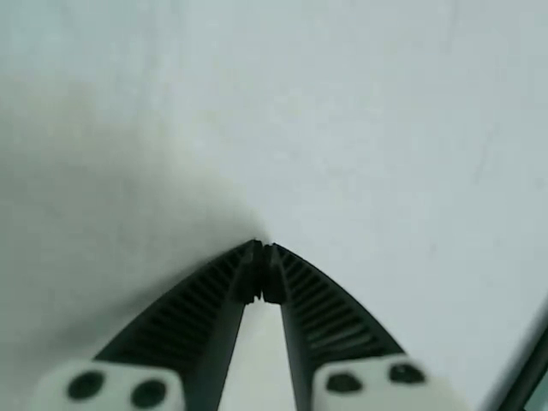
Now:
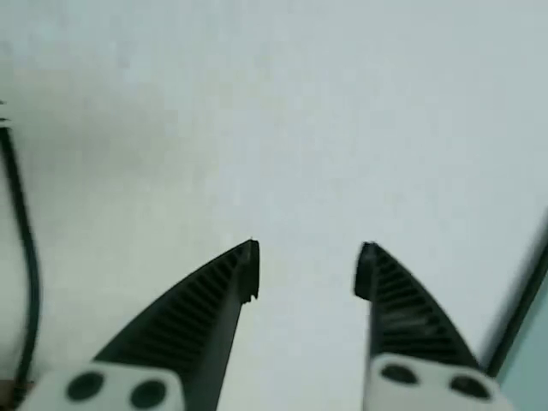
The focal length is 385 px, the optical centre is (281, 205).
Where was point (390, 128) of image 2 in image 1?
out of view
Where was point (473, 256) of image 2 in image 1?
out of view
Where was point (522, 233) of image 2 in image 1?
out of view
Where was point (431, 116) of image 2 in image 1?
out of view
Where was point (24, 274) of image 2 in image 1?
out of view
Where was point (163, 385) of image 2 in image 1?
on the gripper
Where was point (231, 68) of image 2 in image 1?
out of view
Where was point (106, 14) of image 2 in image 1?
out of view
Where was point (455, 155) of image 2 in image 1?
out of view
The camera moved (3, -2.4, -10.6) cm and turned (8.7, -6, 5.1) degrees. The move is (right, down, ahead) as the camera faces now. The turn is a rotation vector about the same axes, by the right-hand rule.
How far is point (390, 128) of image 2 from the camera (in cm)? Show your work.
In image 1: out of view, so can't triangulate
Depth by eye ~ 24.1 cm
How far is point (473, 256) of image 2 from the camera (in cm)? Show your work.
In image 1: out of view, so can't triangulate
Depth by eye ~ 28.9 cm
